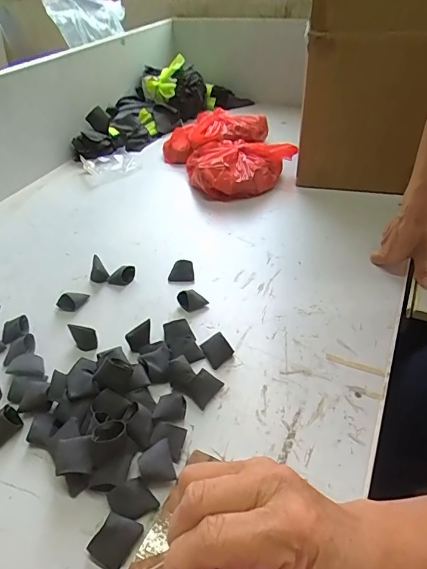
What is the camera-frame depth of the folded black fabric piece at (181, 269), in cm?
68.7
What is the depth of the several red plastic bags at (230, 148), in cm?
96.6
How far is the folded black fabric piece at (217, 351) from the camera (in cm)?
55.7
